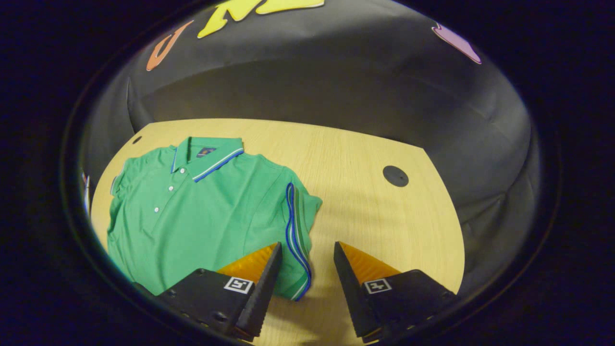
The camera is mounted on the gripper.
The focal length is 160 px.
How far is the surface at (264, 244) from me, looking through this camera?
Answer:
5.9 inches
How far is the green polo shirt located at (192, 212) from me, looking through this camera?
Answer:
6.2 inches
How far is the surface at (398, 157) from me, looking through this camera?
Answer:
11.4 inches
